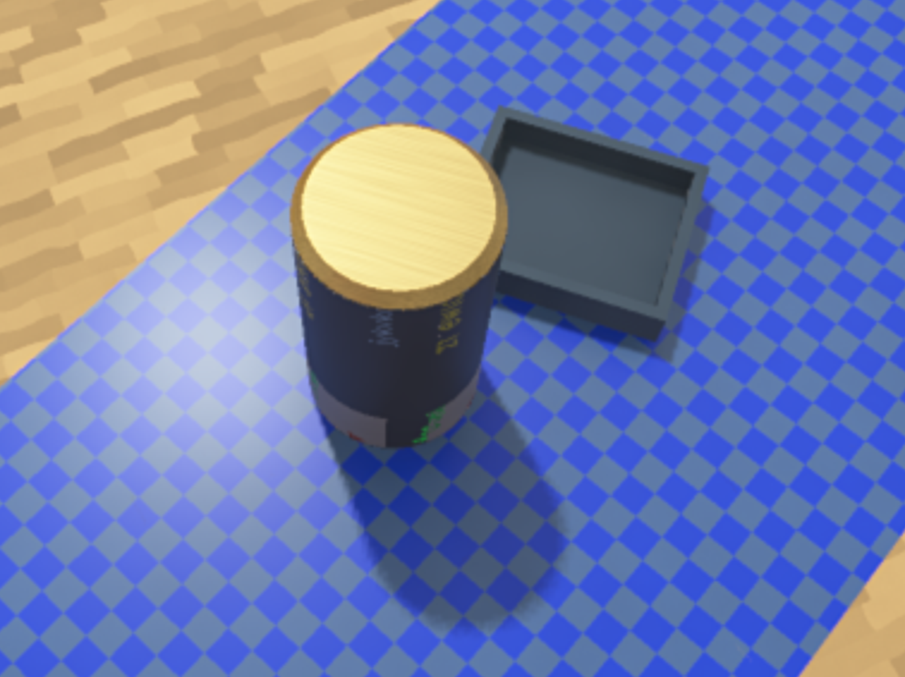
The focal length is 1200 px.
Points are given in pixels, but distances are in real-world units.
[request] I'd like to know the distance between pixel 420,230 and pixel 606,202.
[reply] 17 centimeters
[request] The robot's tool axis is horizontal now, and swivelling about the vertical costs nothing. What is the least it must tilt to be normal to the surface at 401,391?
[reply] 0°
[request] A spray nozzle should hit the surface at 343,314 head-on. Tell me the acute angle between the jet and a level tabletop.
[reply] 0°
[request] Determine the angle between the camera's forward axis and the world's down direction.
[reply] 26°
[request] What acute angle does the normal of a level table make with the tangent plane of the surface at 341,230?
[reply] 90°
